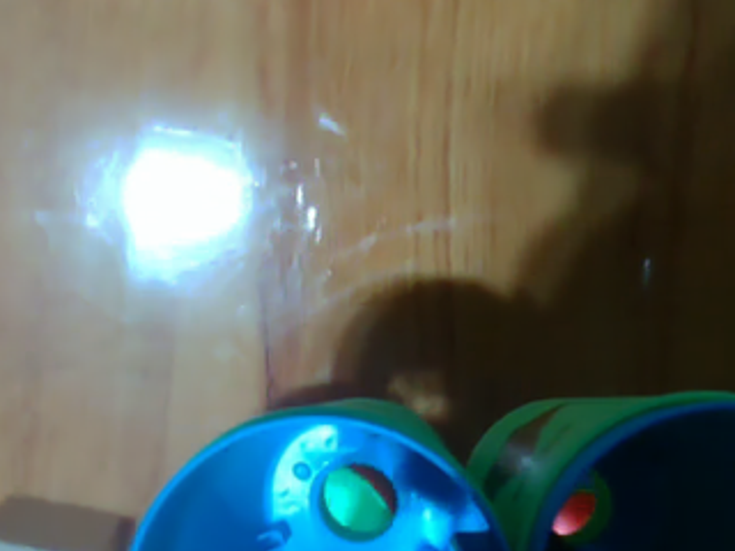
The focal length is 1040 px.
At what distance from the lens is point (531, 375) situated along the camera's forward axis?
43.0cm

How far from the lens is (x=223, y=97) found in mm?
414

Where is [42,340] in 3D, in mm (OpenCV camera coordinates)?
(-133, 27, 421)

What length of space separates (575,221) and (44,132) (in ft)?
0.707

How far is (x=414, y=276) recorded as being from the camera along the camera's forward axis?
16.68 inches

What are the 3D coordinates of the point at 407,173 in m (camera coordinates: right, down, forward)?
(0.016, -0.041, 0.419)

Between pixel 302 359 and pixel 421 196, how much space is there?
8.2 cm

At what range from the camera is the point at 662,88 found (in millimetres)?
421

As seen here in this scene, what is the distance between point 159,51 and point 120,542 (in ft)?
0.664

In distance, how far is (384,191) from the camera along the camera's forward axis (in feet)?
1.377

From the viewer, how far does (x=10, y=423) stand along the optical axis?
0.423m

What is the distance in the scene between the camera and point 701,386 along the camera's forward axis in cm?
43.4

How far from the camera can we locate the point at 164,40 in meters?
0.411

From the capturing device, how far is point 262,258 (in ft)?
1.380

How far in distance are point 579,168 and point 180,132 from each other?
16.1 cm

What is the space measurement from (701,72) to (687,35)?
0.015m

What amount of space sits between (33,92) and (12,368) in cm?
11.2

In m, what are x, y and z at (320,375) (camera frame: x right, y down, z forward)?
(-0.019, 0.041, 0.426)
